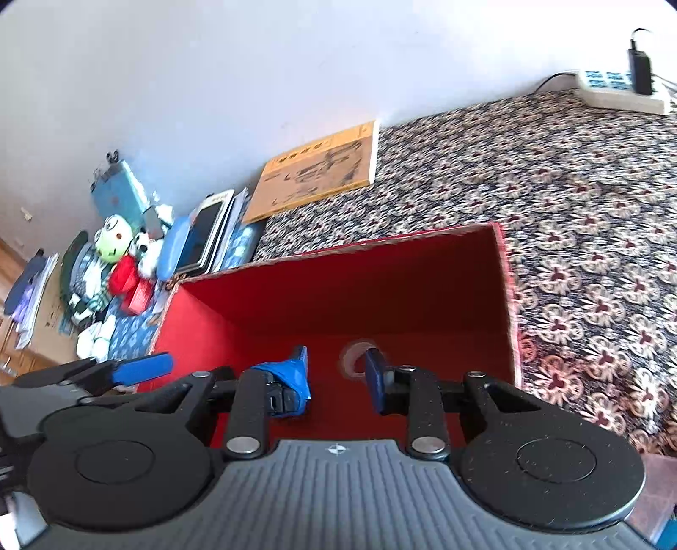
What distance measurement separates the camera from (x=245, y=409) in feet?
0.220

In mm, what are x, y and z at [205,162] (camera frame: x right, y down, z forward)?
(-305, -259, 647)

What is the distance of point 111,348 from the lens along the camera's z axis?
1.994 feet

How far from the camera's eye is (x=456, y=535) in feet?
0.107

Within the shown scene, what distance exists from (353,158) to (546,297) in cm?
35.7

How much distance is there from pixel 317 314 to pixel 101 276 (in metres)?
0.783

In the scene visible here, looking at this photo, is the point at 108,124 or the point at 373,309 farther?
the point at 108,124

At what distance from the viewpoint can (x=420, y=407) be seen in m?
0.069

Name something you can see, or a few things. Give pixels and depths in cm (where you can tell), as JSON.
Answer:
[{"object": "power strip", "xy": [618, 89]}, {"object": "dark floral cloth", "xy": [593, 203], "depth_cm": 24.6}]

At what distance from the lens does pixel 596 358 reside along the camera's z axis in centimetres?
17.8

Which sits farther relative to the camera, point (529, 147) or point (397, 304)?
point (529, 147)

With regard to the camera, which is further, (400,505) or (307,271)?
(307,271)

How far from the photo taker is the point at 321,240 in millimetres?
419

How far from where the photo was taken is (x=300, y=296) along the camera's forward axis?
25.8cm

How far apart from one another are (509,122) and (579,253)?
0.254 metres

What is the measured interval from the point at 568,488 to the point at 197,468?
0.069 meters

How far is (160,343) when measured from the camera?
0.823ft

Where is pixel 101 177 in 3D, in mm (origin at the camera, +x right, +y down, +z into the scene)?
(-663, -276, 670)
